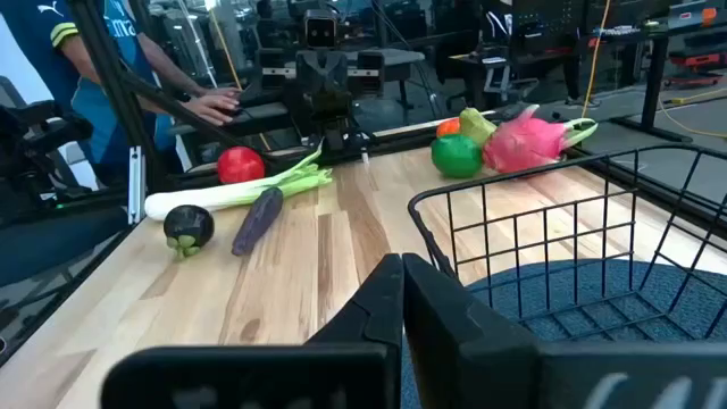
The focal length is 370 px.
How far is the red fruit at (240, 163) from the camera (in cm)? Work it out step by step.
Actual size ≈ 8.1 cm
Opposite edges: (217, 168), (262, 160)
Size in the image = sqrt((262 - 217)^2 + (168 - 160)^2) = 46 px
Depth = focal length * actual size / size in the image = 370 * 8.1 / 46 = 65.2 cm
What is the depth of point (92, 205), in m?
0.723
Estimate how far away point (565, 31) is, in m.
2.194
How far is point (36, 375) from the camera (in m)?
0.338
